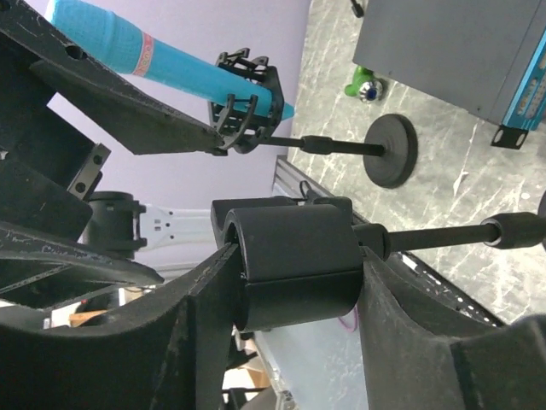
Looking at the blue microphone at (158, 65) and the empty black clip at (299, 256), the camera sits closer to the empty black clip.
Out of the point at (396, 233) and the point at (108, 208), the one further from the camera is the point at (108, 208).
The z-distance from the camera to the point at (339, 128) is 67.4 cm.
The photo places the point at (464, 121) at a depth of 41.6 cm.
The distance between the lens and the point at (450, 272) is 43.9 cm.
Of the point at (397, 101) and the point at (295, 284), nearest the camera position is the point at (295, 284).
